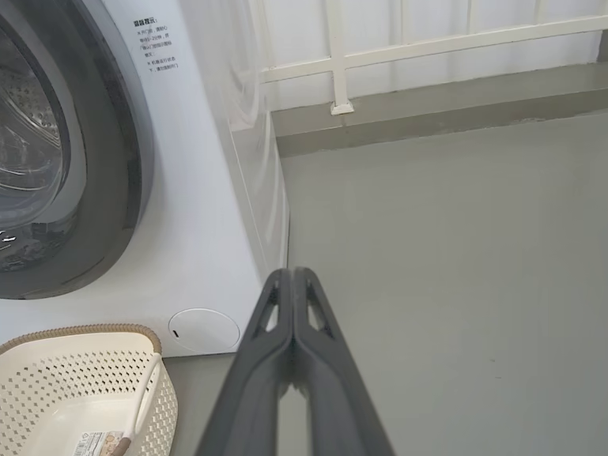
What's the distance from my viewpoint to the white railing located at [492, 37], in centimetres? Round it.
About 105 centimetres from the camera.
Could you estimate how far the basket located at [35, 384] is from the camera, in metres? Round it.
About 0.56 metres from the camera.
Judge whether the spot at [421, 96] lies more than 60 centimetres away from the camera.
yes
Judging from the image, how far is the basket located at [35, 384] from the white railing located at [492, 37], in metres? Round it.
Somewhere around 1.28 metres.
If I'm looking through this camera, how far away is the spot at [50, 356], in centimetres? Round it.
I'd estimate 55 centimetres.
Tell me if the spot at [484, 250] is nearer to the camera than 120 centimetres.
yes
